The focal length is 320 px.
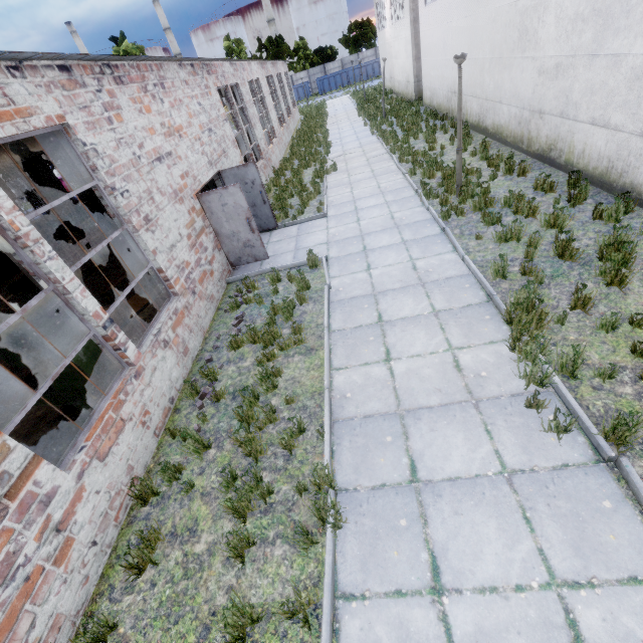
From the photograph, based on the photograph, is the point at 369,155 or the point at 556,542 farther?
the point at 369,155

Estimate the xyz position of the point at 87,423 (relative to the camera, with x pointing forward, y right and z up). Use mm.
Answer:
(4277, -3108, -1357)

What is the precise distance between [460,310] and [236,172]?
26.3ft

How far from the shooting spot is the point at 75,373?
5027 mm

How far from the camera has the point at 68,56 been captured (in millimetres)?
4734

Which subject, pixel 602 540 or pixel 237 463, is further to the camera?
pixel 237 463

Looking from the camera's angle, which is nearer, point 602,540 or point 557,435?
point 602,540

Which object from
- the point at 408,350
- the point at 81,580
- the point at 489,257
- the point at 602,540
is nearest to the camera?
the point at 602,540

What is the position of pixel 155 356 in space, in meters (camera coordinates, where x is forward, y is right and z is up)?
(5.57, -2.88, -0.60)

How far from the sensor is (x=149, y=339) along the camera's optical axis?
5625 mm

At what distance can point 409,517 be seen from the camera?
3527mm

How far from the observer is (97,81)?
5.49 metres

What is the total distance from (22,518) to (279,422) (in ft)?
9.67

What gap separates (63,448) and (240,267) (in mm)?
5905

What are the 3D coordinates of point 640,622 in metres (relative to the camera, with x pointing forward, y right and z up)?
(2.57, 2.55, -2.40)

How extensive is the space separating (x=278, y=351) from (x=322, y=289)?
2.02 meters

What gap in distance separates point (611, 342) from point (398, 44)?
30311mm

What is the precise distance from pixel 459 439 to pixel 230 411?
3.51m

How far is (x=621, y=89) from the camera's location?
22.1ft

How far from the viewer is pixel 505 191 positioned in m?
9.01

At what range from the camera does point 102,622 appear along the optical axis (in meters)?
3.32

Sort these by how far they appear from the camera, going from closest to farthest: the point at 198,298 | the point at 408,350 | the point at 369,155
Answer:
the point at 408,350 < the point at 198,298 < the point at 369,155

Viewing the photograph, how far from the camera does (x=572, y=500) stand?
3279mm
